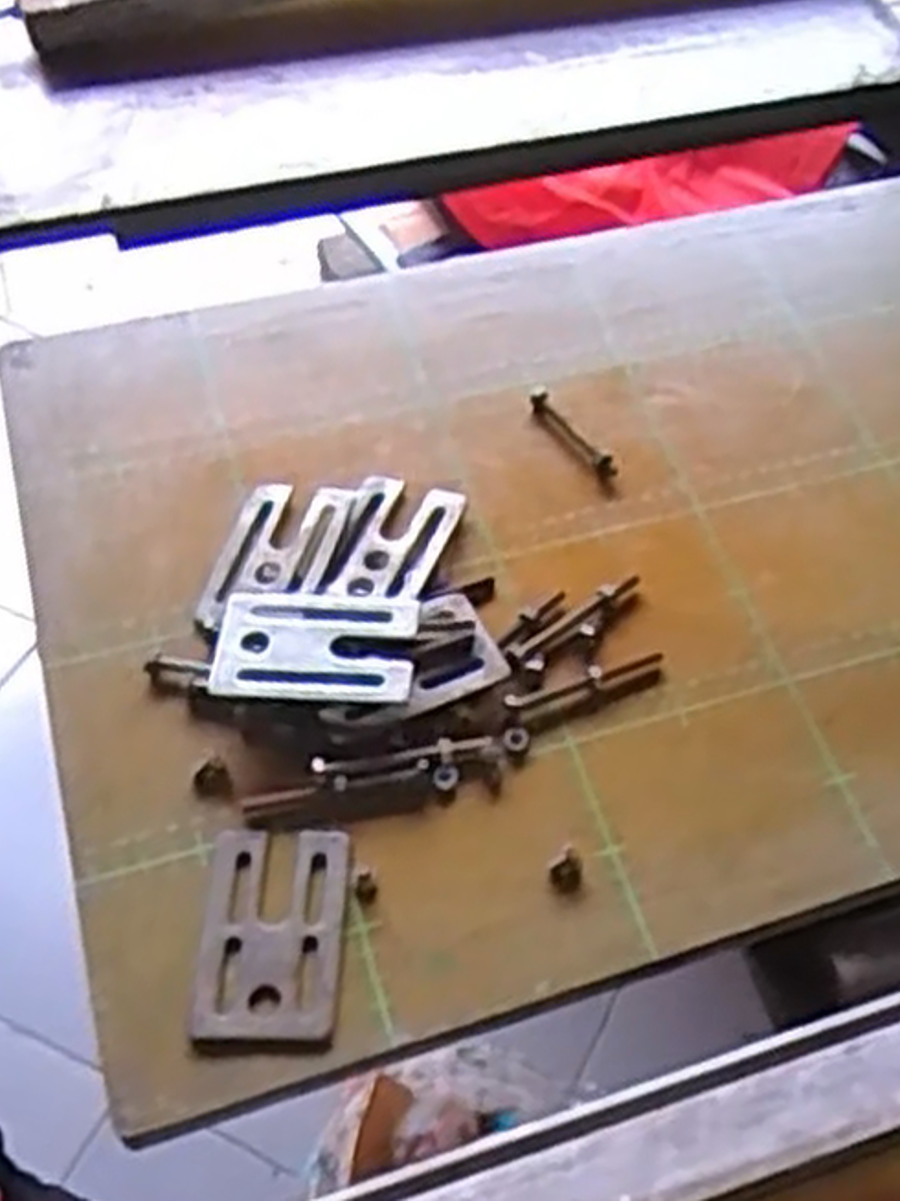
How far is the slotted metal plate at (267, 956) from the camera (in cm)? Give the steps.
Opposite edges: (301, 831), (276, 1046)
Physical size ≈ 8.2 cm
Size in pixels = sqrt((301 - 276)^2 + (1046 - 831)^2) = 216 px
Focal length ≈ 1390 px
Depth = focal length * physical size / size in pixels = 1390 * 8.2 / 216 = 52.8 cm
